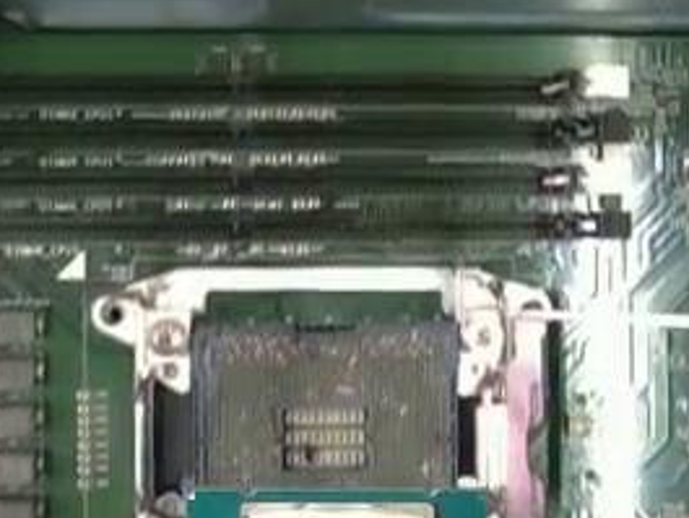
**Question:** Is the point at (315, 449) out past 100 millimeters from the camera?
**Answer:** Yes

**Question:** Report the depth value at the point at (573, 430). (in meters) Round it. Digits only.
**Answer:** 0.24

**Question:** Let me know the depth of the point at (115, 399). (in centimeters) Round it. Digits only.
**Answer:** 23

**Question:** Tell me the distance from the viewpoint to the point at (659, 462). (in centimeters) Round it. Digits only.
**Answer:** 24

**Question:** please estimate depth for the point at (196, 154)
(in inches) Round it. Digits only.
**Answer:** 9

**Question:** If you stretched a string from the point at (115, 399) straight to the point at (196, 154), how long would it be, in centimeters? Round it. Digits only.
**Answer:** 6

